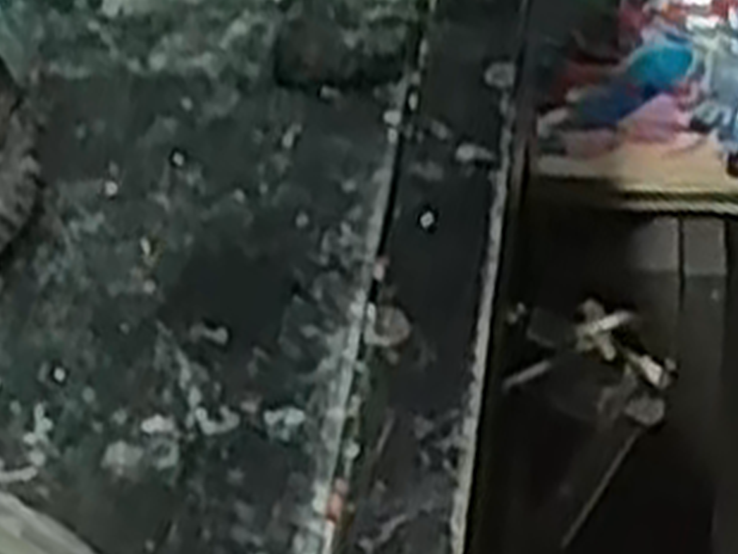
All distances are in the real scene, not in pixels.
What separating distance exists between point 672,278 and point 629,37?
0.446 feet

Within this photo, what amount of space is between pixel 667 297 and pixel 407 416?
0.988 feet

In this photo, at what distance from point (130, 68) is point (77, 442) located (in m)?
0.17

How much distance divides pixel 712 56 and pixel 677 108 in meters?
0.04

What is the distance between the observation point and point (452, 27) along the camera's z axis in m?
0.60

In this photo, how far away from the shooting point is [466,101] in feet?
1.85

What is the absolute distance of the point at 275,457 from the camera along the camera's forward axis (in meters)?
0.46

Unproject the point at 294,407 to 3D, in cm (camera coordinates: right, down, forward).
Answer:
(-2.0, 3.5, 47.4)

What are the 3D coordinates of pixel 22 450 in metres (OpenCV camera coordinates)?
(-0.092, 0.046, 0.472)

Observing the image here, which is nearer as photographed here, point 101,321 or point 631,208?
point 101,321

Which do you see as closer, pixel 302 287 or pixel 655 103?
pixel 302 287

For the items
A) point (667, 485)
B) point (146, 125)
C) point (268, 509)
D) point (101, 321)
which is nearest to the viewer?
point (268, 509)

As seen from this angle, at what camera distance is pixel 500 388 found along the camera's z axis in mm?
606

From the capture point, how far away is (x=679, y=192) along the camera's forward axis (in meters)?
0.73

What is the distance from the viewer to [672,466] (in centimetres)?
83.0

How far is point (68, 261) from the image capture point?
524mm

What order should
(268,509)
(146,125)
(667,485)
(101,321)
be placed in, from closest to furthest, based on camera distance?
(268,509)
(101,321)
(146,125)
(667,485)

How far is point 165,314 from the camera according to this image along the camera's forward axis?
503mm

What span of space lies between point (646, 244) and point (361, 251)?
258mm

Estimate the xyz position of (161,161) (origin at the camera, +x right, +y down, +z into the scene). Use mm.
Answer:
(-64, -36, 553)

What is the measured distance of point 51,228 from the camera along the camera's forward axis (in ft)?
1.75

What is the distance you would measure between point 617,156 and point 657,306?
6.7 centimetres
